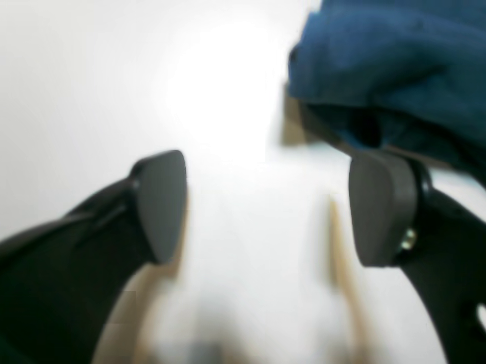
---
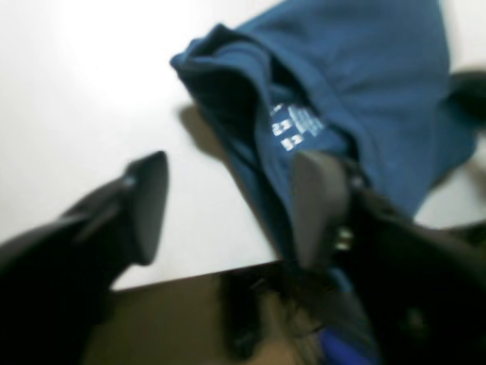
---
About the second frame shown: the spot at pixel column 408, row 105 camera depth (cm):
23.2
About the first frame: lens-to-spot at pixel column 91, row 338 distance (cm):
6.9
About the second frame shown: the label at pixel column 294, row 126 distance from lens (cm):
20.3
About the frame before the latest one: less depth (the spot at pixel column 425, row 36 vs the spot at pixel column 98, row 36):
spot at pixel column 425, row 36
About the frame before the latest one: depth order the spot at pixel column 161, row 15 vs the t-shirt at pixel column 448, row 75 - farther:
spot at pixel column 161, row 15
